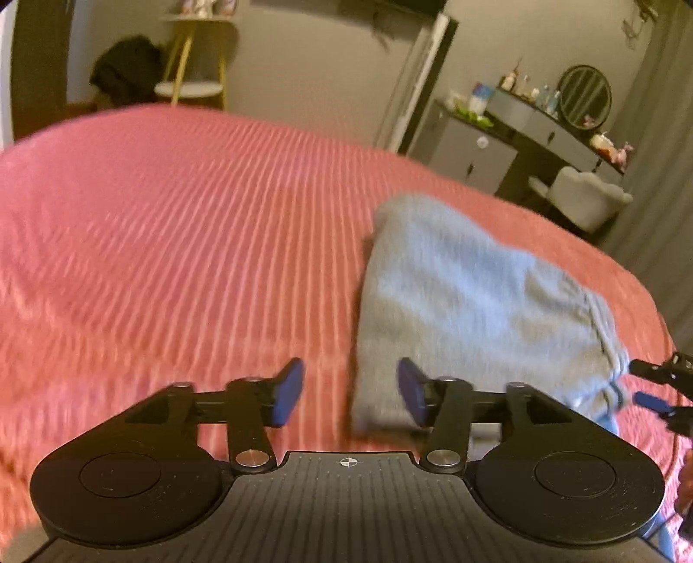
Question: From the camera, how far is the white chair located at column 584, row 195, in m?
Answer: Around 1.236 m.

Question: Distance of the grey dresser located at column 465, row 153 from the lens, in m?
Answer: Around 1.393 m.

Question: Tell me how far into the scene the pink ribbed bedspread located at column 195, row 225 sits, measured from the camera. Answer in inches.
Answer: Around 12.4 in.

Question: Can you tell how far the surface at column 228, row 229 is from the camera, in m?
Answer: Around 0.329 m.

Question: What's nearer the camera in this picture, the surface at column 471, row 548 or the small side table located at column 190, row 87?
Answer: The surface at column 471, row 548.

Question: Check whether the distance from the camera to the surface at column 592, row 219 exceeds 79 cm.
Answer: Yes.

